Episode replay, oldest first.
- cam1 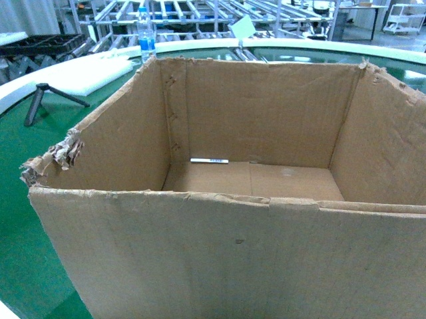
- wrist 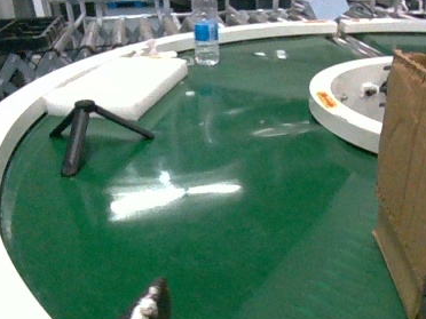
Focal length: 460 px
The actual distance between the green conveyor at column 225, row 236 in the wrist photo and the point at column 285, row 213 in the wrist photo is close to 8 cm.
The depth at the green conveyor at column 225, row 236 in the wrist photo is 51 cm.
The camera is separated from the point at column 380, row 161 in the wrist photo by 43 cm.
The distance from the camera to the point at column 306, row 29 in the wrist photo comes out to 150 cm.
